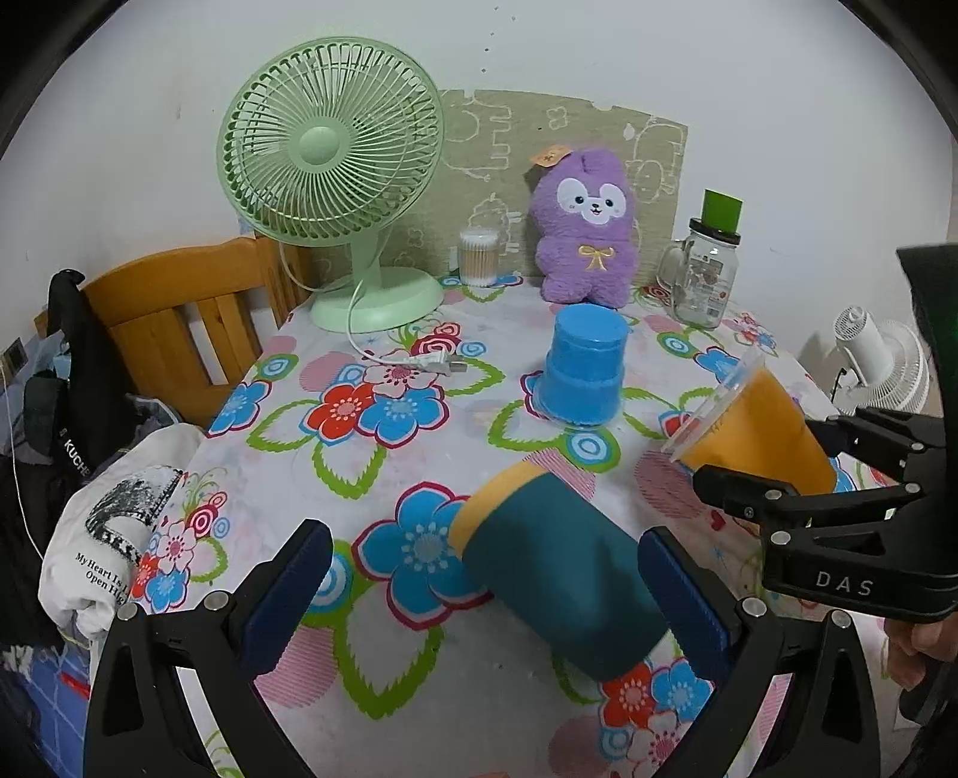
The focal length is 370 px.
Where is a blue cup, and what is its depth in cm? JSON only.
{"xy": [584, 374], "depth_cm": 24.8}
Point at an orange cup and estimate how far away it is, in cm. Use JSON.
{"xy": [755, 431], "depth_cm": 12.4}
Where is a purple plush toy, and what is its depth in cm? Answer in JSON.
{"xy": [590, 231], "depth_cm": 39.1}
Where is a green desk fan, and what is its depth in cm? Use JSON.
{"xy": [335, 174], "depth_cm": 24.5}
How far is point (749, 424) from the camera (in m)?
0.125
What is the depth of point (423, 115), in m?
0.237
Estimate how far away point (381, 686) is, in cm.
14.2
